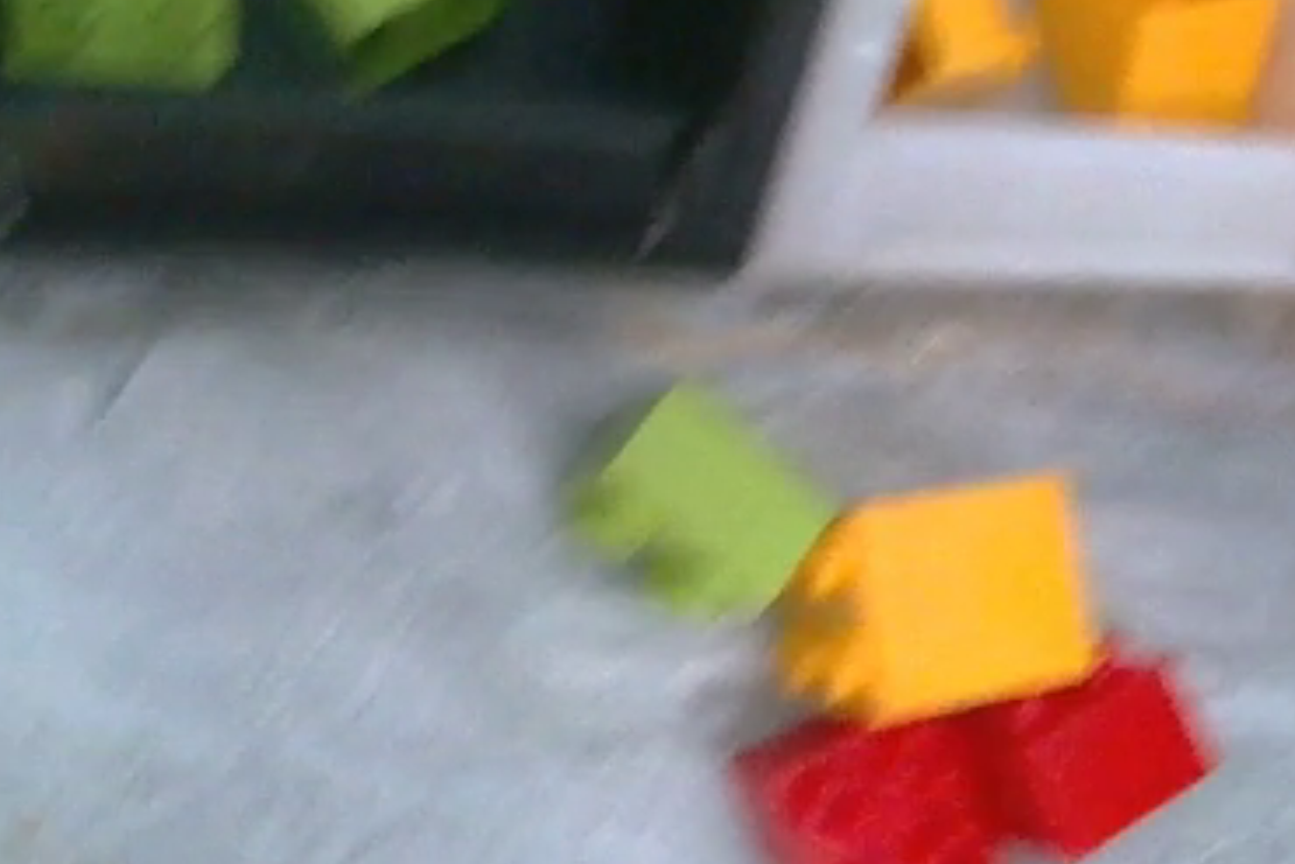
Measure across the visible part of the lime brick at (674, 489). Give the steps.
Actual span ≈ 3.4 cm
Opposite edges: (610, 435), (786, 584)
Span in the image = √((786 − 610)² + (584 − 435)²) = 231 px
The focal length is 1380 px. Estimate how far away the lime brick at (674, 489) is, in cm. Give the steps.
Depth = focal length × actual span / span in the image = 1380 × 3.4 / 231 = 20.3 cm
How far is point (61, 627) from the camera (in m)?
0.202
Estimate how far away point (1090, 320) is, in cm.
26.4
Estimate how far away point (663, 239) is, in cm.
20.3
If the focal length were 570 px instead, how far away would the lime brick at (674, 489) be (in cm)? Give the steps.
Depth = focal length × actual span / span in the image = 570 × 3.4 / 231 = 8.4 cm
